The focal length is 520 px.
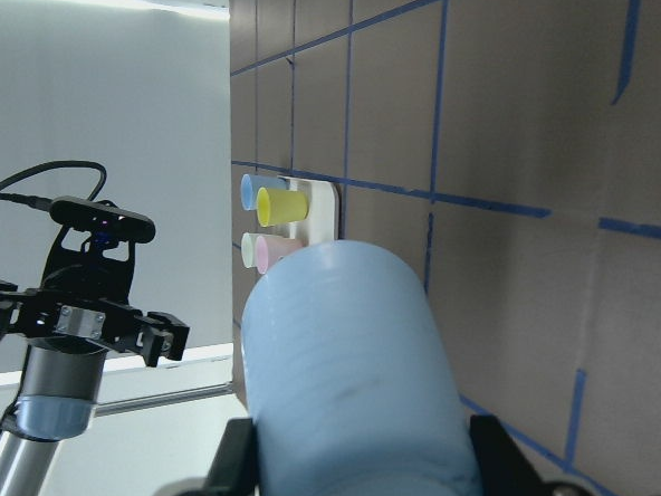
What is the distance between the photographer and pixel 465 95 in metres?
0.598

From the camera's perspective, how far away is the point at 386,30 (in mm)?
737

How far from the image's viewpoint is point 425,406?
5.16 inches

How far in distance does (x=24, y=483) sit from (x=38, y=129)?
1.084m

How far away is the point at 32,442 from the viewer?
552mm

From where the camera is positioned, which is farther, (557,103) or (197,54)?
(197,54)

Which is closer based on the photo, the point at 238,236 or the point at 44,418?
the point at 44,418

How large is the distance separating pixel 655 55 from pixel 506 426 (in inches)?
15.15

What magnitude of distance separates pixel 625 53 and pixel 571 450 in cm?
35.6

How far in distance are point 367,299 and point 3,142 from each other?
4.881ft

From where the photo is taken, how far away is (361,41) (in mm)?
803

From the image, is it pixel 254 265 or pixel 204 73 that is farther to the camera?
pixel 204 73

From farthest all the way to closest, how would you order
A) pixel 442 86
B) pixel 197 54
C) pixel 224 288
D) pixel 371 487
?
pixel 224 288 → pixel 197 54 → pixel 442 86 → pixel 371 487

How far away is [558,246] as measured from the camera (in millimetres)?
492

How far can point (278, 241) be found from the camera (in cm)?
103.0

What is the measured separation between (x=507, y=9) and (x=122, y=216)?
42.9cm

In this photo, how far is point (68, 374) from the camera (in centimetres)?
52.0

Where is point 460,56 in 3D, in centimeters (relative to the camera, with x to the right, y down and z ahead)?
(14.9, -21.9, 60.0)

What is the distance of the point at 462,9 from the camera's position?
0.594 m

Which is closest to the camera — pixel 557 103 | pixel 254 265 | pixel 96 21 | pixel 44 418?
pixel 557 103

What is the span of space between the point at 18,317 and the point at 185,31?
50.54 inches

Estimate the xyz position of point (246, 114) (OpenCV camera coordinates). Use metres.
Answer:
(-0.219, -0.346, 1.350)

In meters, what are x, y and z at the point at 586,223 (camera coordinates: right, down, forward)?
(0.227, -0.021, 0.464)
